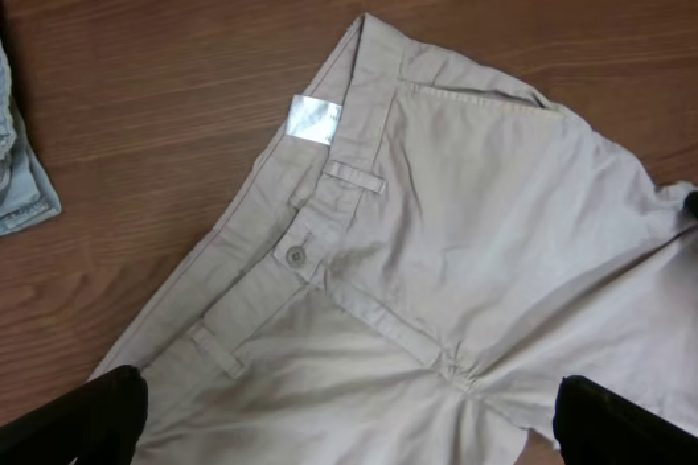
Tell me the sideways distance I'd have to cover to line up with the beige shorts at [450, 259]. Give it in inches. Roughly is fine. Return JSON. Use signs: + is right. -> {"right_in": 4}
